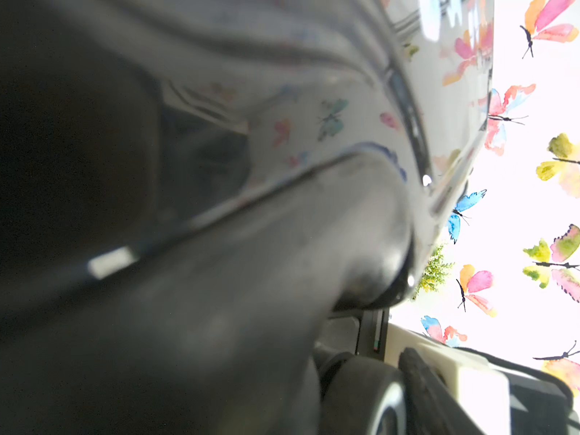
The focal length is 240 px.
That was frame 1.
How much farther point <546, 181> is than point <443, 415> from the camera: 42.3 cm.
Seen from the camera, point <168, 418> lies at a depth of 6.3 cm.
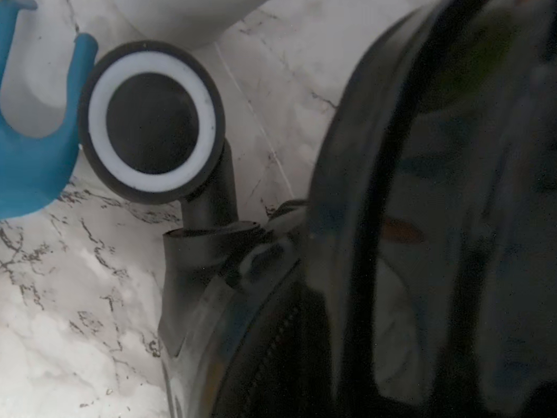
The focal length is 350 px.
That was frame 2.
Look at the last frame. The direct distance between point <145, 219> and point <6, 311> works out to 7.7 cm.
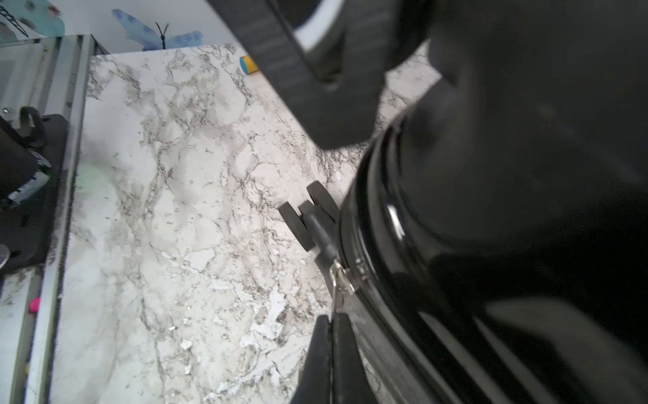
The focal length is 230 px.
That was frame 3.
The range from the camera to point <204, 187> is 27.9 cm.
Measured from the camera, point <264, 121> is 34.7 cm away.
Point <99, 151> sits 28.9 cm from the camera.
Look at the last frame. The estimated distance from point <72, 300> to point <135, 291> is 5.2 cm.
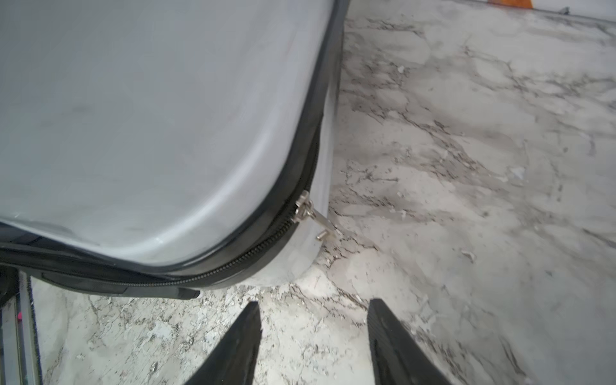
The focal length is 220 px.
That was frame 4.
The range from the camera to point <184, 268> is 10.0 cm.
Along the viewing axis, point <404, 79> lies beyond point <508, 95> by 4.5 cm.
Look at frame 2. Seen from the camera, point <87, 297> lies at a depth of 15.5 cm.
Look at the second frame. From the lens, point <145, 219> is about 16.9 cm away.
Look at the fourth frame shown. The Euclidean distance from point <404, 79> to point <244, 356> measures 31.3 cm.
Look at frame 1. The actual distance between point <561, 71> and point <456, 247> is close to 39.4 cm.
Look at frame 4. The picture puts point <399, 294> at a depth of 18.6 cm.
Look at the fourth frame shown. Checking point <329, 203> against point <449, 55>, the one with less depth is point <329, 203>.
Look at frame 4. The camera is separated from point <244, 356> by 7.6 cm.
